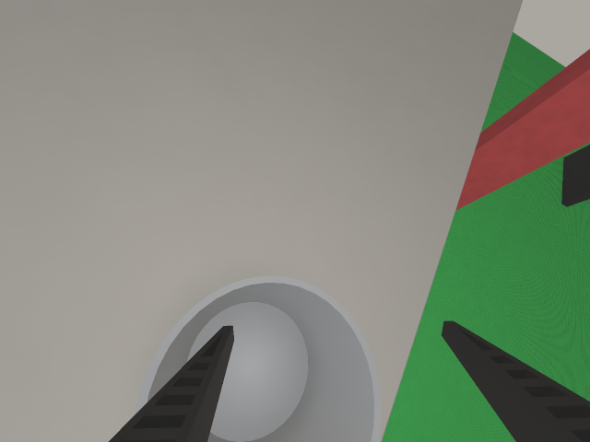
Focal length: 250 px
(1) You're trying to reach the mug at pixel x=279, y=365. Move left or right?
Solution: left
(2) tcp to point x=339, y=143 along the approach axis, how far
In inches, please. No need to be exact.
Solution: 9 inches
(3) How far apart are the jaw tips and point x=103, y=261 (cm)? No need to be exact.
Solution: 18 centimeters
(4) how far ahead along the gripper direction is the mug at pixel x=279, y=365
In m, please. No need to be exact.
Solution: 0.06 meters
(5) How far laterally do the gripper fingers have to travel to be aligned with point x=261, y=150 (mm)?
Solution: 49 millimeters to the left
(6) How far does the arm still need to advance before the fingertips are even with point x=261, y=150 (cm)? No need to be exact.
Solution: 18 centimeters
